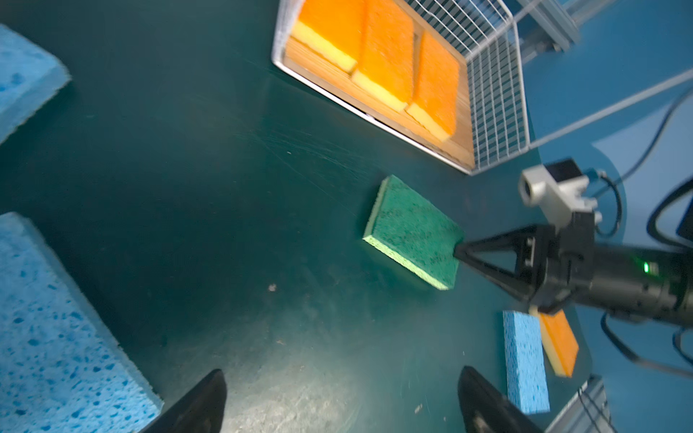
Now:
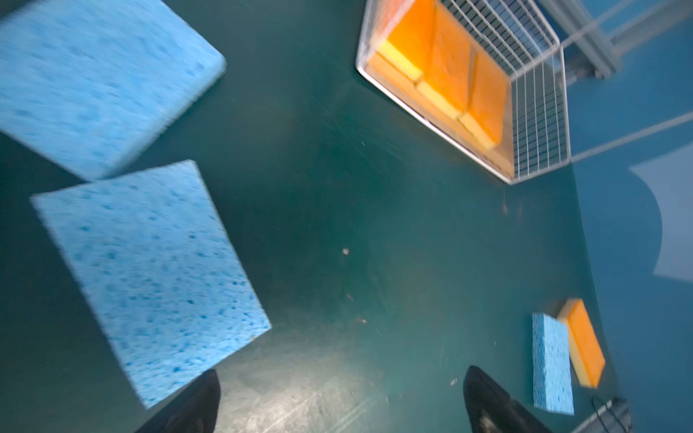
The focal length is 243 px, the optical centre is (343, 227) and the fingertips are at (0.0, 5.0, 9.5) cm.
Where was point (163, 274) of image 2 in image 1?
out of view
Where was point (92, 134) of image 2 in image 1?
out of view
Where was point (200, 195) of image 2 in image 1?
[29, 259]
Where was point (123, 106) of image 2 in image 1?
out of view
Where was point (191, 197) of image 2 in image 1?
[12, 265]
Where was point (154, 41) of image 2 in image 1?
out of view
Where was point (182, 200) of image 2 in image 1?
[1, 271]
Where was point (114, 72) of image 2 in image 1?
out of view
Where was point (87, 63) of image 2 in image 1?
out of view
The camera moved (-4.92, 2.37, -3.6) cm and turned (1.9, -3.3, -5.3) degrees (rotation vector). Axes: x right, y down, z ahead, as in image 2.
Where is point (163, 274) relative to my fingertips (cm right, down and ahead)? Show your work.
Same point in image 1: out of view, so can't triangulate
Estimated depth ~ 14.3 cm
Right of the camera ~ -10.6 cm
Down from the camera ~ 2.6 cm
Offset = (right, down, depth) - fingertips = (-10.6, 2.6, 14.3) - (0.0, 5.0, 9.5) = (-10.6, -2.4, 4.8) cm
Is that point where the fingertips would close? no
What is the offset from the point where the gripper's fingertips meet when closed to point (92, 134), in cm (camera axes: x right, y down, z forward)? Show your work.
Same point in image 1: out of view, so can't triangulate
Estimated depth ~ 13.7 cm
Right of the camera ~ -14.2 cm
Down from the camera ~ -5.0 cm
Offset = (right, down, depth) - fingertips = (-14.2, -5.0, 13.7) - (0.0, 5.0, 9.5) = (-14.2, -10.0, 4.2) cm
Is that point where the fingertips would close? no
